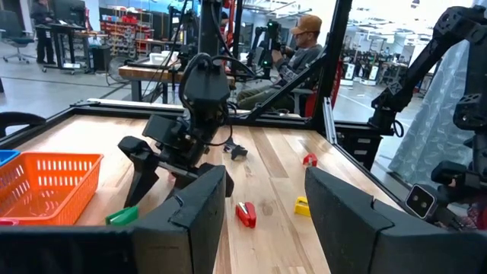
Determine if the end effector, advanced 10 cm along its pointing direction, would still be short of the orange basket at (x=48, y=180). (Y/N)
Y

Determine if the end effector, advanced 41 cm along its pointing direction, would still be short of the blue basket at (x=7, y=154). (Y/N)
N

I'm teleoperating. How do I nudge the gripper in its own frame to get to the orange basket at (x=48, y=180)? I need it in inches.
Left: 12 in; down: 5 in; forward: 9 in

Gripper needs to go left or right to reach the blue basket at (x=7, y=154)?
Left

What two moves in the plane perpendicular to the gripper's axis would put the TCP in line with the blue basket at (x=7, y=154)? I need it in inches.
Left: 14 in; down: 3 in

